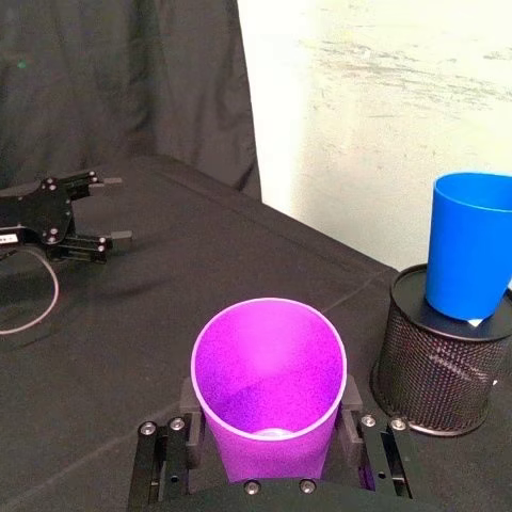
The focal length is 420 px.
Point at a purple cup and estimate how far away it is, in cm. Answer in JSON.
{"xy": [268, 357], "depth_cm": 17.5}
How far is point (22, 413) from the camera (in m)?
0.34
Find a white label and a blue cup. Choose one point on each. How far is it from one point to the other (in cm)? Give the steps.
White label: pixel (0, 239), depth ≈ 37.3 cm
Blue cup: pixel (489, 216), depth ≈ 22.7 cm
Gap across the image ≈ 34.9 cm
Depth gap = 37.3 - 22.7 = 14.6 cm
Distance = √(gap across the image² + depth gap²) = √(34.9² + 14.6²) = 37.8 cm
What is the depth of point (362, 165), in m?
0.83
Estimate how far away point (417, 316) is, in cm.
27.8
